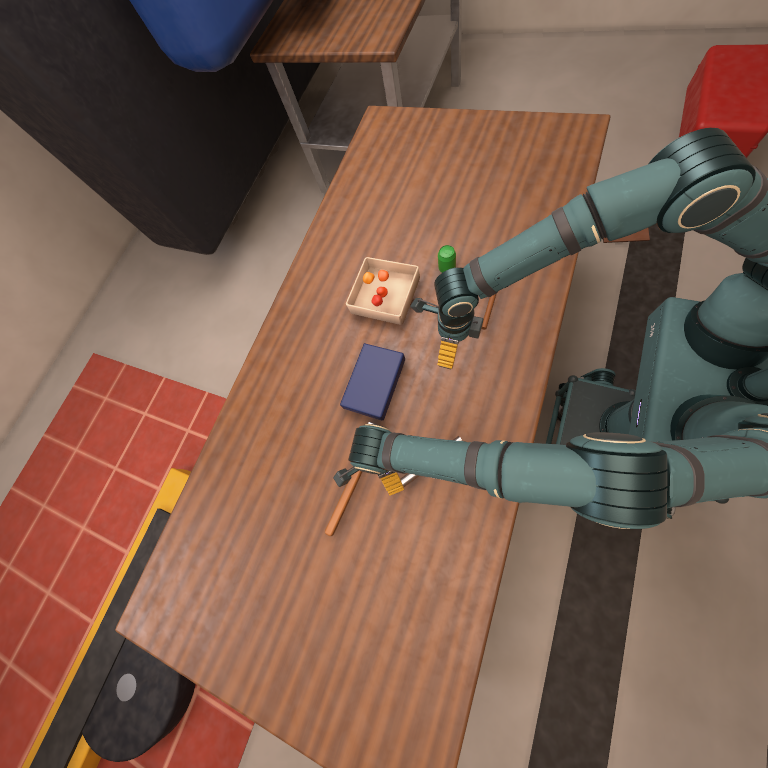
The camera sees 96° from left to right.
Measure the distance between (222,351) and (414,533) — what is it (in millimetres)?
1777

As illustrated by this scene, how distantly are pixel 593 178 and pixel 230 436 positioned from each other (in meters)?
1.54

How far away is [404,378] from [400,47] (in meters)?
1.51

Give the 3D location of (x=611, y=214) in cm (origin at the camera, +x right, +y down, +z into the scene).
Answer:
(30.0, -22.3, 45.4)

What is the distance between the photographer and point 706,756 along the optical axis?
121.6 cm

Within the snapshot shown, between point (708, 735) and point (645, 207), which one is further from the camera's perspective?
point (708, 735)

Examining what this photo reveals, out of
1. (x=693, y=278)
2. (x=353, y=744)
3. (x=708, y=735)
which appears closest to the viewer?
(x=353, y=744)

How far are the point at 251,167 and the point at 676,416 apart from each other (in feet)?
8.21

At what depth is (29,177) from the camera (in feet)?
6.83

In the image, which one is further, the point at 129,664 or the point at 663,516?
the point at 129,664

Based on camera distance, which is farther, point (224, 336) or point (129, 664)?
point (224, 336)

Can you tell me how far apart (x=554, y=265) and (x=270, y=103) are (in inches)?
84.99

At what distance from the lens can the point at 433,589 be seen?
35.31 inches

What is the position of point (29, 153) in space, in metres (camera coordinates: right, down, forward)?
(-2.115, -1.375, 2.055)

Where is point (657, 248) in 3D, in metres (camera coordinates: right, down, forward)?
(1.466, -0.727, 1.847)

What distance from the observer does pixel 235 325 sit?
2238mm

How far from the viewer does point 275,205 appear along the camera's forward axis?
99.39 inches

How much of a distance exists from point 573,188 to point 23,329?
3200 mm

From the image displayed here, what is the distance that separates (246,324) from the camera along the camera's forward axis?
2223 mm

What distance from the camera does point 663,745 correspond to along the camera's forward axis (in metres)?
1.25

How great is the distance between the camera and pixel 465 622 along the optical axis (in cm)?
86.0

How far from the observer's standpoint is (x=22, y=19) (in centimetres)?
114.0

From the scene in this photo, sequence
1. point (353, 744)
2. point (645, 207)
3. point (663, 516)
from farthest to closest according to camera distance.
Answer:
point (353, 744) → point (645, 207) → point (663, 516)
